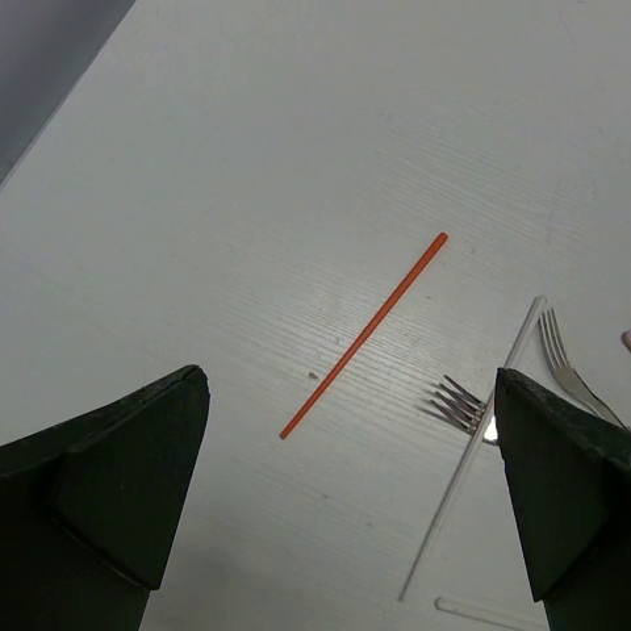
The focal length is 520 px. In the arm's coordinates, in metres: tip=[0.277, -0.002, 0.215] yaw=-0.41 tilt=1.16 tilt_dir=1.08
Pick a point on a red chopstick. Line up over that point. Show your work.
Red chopstick: at (439, 242)
Going straight down, the gripper lands at: (307, 427)
Error right in the image ≈ 0.094 m
Error up in the image ≈ 0.136 m
Image right, in the arm's axes = (cos(yaw), sin(yaw)) = (cos(-0.41), sin(-0.41)) = (0.917, -0.399)
Image up, in the arm's axes = (-sin(yaw), cos(yaw)) = (0.399, 0.917)
Move = error right * image right + error up * image up = 0.094 * (0.917, -0.399) + 0.136 * (0.399, 0.917) = (0.140, 0.087) m
New position = tip + move = (0.277, -0.002) + (0.140, 0.087) = (0.417, 0.085) m
Distance to move = sqrt(0.140^2 + 0.087^2) = 0.165 m
Already lined up (within 0.02 m)? 0.165 >= 0.02, so no
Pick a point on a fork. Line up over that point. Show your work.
Fork: at (556, 358)
Going straight down, the gripper lands at: (307, 427)
Error right in the image ≈ 0.181 m
Error up in the image ≈ 0.051 m
Image right, in the arm's axes = (cos(yaw), sin(yaw)) = (cos(-0.41), sin(-0.41)) = (0.917, -0.399)
Image up, in the arm's axes = (-sin(yaw), cos(yaw)) = (0.399, 0.917)
Move = error right * image right + error up * image up = 0.181 * (0.917, -0.399) + 0.051 * (0.399, 0.917) = (0.186, -0.025) m
New position = tip + move = (0.277, -0.002) + (0.186, -0.025) = (0.463, -0.027) m
Distance to move = sqrt(0.186^2 + (-0.025)^2) = 0.188 m
Already lined up (within 0.02 m)? 0.188 >= 0.02, so no
